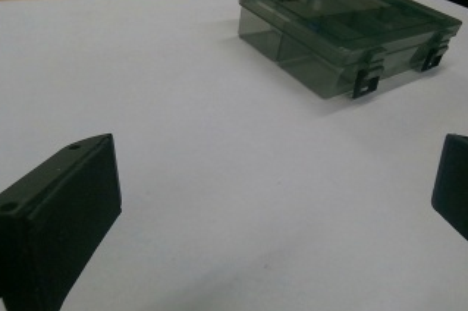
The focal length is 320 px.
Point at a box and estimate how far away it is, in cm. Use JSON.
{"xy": [345, 33], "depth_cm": 26.4}
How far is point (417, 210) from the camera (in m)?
0.186
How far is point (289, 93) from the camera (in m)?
0.262
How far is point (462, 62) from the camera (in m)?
0.362
